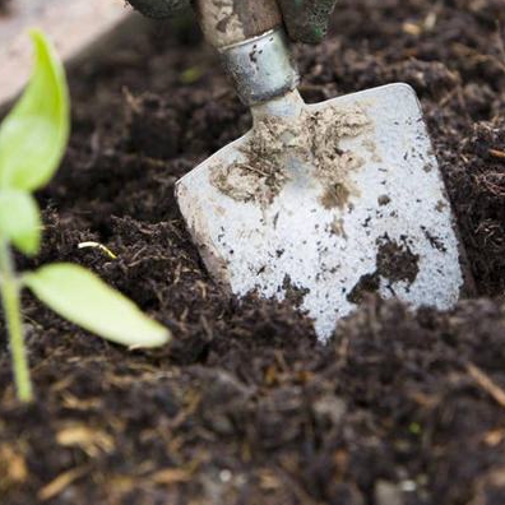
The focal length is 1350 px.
- How far is the gardening trowel from me, looking through this camera?
- 48.6 cm
- Between the metal ferrule at (260, 66) and the seedling at (5, 227), what's the distance?
- 13.6 cm
- Which is nearest the camera out of pixel (306, 114) and the seedling at (5, 227)?
- the seedling at (5, 227)
- Length of the straight line joining pixel (397, 211) and the gardening trowel at (305, 156)?
- 3.8 cm
- How far away from the viewer does the metal ferrule sit?
- 47.4 cm
- From where the camera stands, is pixel (319, 69) or pixel (483, 351) closer?
- pixel (483, 351)
- i need the depth for pixel (397, 211)
- 48.0 cm
